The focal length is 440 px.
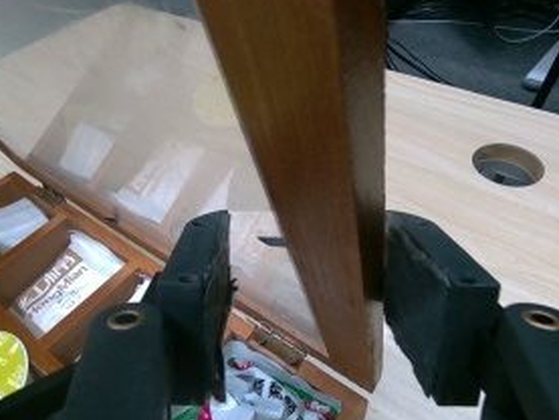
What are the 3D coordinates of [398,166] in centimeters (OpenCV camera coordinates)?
(9.1, -3.3, 33.9)

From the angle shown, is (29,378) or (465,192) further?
(465,192)

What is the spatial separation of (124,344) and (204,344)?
0.052 feet

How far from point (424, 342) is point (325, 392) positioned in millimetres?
106

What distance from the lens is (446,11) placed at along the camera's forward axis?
71.96 inches

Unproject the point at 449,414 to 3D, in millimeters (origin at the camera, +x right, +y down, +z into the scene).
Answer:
(83, 101, 215)

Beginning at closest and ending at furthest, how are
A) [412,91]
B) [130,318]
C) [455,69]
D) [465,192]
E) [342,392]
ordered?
[130,318]
[342,392]
[465,192]
[412,91]
[455,69]

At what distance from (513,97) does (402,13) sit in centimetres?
65.1

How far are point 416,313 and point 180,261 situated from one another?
44 mm

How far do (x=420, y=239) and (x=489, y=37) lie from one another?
191.2 cm

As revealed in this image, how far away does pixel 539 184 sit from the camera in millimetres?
318

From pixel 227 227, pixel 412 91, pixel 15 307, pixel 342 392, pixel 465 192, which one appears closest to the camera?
pixel 227 227

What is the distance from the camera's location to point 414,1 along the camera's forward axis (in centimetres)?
186.4

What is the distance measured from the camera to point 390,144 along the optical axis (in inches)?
14.12

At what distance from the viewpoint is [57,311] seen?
223 mm

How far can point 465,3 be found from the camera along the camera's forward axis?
68.72 inches

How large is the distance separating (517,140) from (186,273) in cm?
35.3

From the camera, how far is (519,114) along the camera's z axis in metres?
0.38

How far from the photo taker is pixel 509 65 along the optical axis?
5.112 ft

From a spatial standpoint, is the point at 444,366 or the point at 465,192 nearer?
the point at 444,366

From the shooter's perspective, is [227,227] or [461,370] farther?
[227,227]

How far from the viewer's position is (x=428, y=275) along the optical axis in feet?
0.25

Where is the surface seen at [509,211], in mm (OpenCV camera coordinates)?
(157, 1, 304)
